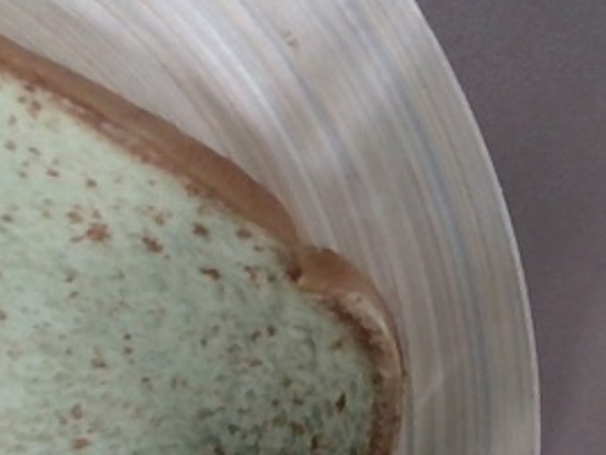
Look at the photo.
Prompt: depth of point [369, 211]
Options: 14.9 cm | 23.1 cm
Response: 14.9 cm

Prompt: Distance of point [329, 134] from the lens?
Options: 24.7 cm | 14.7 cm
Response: 14.7 cm

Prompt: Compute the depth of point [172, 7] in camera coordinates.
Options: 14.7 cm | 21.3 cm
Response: 14.7 cm

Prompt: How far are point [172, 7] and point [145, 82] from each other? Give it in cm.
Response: 1.4 cm

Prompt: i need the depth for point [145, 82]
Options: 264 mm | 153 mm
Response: 153 mm

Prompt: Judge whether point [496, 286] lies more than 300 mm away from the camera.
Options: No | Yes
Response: No

